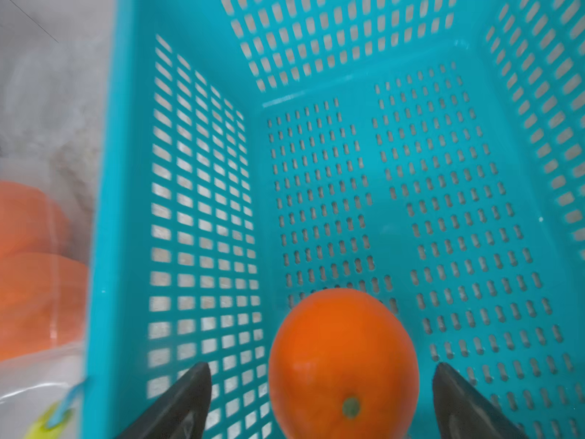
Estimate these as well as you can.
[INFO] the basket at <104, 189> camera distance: 108 millimetres
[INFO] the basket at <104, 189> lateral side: left
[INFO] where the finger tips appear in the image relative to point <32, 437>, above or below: above
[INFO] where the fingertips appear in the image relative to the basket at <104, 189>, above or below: below
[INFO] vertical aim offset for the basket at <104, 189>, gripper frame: 54 millimetres up
